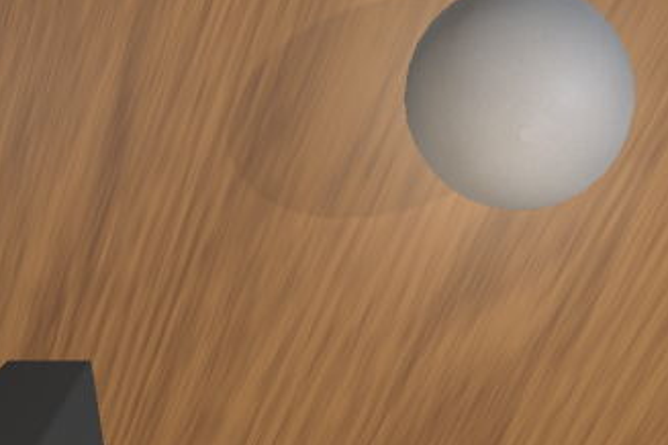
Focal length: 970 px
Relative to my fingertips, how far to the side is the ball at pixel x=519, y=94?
For the ball at pixel x=519, y=94: 2.0 centimetres to the right.
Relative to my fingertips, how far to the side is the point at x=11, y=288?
For the point at x=11, y=288: 12.8 centimetres to the left.
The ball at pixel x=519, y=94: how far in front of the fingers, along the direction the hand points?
Still 11.7 centimetres.
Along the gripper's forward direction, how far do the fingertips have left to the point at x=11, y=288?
About 17.6 centimetres, forward only.
